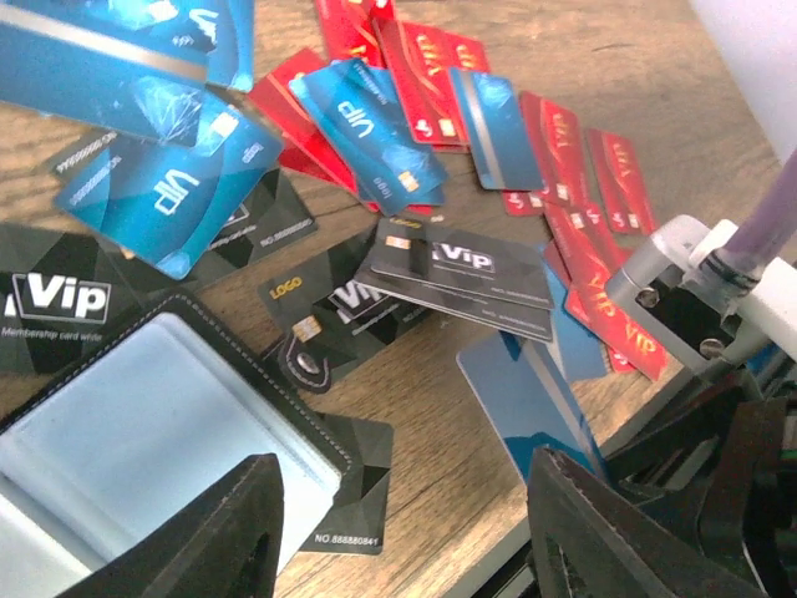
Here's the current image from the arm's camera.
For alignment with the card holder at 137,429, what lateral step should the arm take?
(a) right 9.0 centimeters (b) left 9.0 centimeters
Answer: (b)
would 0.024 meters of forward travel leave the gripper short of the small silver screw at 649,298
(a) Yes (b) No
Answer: (a)
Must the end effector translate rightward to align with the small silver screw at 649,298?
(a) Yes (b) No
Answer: (a)
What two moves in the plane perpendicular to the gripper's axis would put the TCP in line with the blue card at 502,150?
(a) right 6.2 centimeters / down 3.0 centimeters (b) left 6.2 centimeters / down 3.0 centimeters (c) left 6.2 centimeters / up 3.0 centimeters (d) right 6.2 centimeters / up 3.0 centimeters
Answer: (d)
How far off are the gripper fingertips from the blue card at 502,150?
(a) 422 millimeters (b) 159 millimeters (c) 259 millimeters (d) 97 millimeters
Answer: (c)
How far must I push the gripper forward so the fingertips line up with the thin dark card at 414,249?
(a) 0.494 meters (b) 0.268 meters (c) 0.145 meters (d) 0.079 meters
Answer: (c)
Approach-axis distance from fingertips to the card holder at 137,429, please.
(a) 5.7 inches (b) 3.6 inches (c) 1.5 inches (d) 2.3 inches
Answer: (d)
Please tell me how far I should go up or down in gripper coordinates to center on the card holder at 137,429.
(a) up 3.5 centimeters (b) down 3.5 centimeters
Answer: (b)
